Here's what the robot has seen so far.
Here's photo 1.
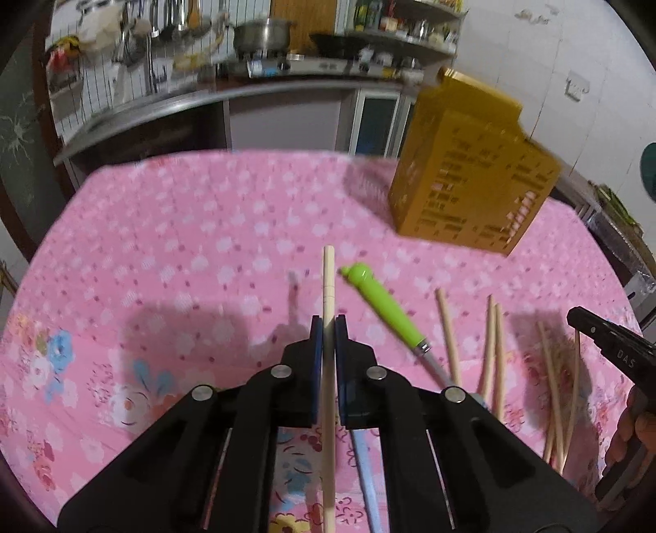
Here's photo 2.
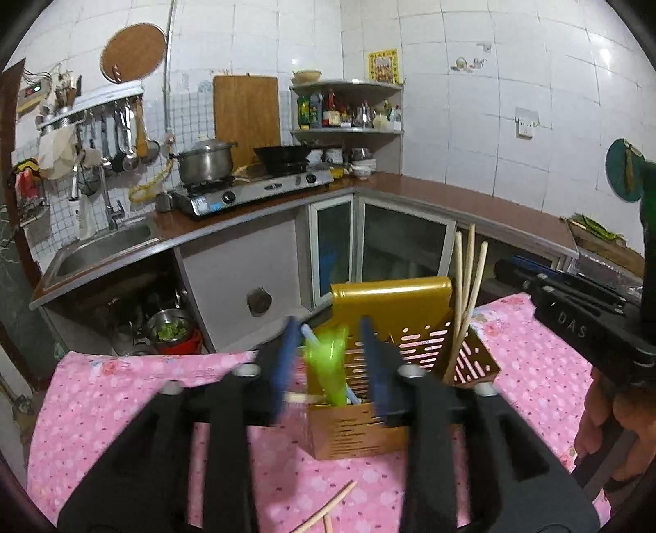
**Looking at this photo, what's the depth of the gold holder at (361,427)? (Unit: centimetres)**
16.2

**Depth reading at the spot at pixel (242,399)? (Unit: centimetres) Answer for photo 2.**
6.4

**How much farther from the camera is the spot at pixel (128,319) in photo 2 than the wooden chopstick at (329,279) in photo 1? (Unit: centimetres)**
78.0

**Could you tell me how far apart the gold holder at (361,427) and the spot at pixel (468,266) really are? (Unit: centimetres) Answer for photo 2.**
16.2

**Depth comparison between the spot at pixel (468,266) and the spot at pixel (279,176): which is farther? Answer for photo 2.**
spot at pixel (279,176)

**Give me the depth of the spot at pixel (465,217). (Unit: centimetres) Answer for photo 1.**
21.9

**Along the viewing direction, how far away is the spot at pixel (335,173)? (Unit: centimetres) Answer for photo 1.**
30.1

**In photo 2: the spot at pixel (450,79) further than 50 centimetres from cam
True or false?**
True.

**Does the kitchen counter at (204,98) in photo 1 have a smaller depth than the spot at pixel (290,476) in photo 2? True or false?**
False.

